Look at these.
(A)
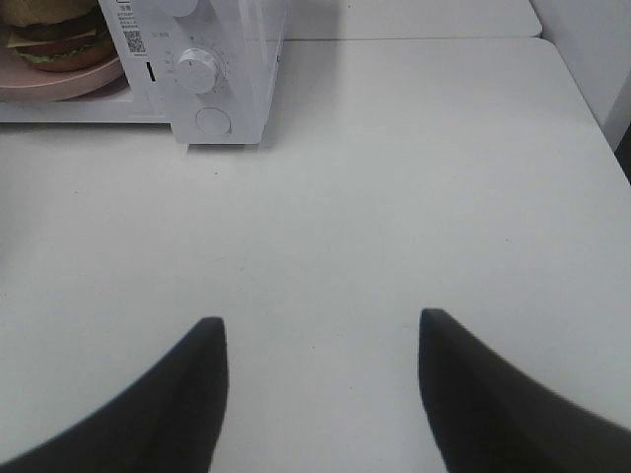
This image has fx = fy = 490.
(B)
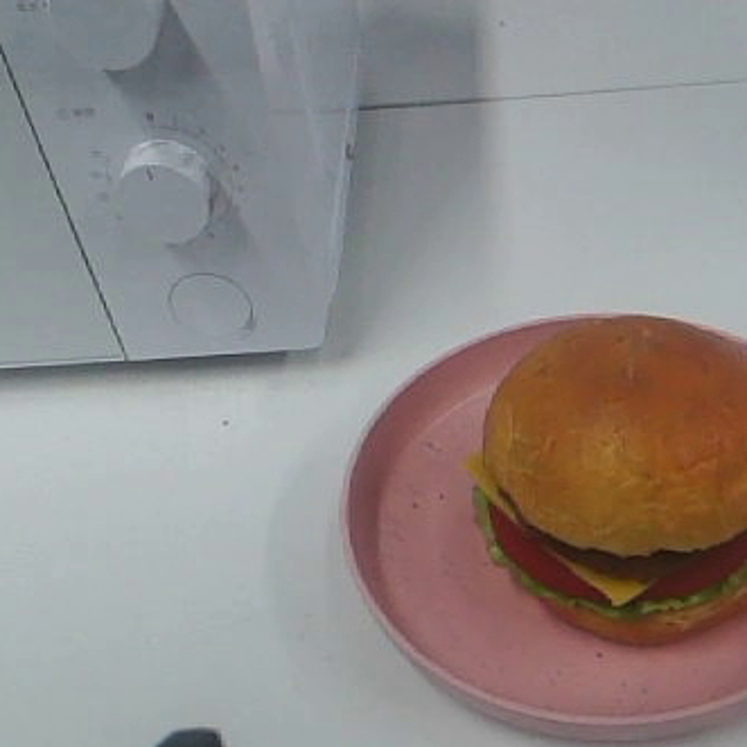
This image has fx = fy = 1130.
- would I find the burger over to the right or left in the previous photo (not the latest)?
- Left.
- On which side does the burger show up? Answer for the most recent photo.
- Right.
